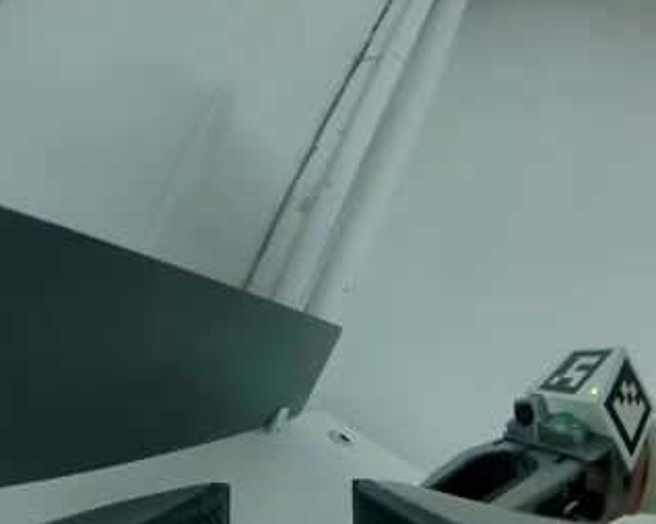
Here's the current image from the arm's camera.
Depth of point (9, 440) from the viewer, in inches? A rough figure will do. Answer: Approximately 6 in.
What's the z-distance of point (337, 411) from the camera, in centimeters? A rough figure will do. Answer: Approximately 70 cm.
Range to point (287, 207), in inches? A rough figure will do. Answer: Approximately 24 in.
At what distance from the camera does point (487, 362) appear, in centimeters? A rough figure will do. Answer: Approximately 64 cm.
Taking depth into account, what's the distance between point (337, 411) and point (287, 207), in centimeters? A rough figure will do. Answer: Approximately 49 cm.
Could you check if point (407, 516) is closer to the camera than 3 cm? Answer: No.
